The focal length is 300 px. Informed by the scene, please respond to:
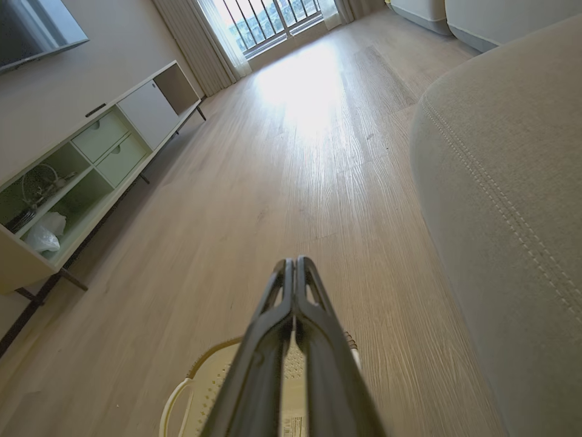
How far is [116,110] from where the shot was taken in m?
1.666

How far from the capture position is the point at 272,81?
2593 mm

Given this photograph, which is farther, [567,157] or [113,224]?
[113,224]

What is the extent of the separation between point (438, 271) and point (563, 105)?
16.20 inches

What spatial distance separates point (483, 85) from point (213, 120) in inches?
95.02

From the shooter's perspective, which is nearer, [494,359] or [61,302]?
[494,359]

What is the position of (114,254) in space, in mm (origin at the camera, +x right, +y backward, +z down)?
(-833, -1418, 168)

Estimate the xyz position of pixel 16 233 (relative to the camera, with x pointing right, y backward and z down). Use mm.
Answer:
(-1017, -1087, 57)

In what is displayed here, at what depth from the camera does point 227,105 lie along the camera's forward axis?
268.7 centimetres

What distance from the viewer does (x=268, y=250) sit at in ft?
2.921

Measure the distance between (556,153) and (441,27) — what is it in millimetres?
1547

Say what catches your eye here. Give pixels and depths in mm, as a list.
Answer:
- low TV cabinet [57,182]: 1377 mm

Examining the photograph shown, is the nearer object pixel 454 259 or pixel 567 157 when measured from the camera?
pixel 567 157

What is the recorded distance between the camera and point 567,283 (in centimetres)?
17.2

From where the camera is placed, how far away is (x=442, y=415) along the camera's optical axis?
0.430 metres

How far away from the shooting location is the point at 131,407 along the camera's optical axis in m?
0.702

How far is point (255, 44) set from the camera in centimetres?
334.2

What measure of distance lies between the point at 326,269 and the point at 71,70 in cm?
214.4
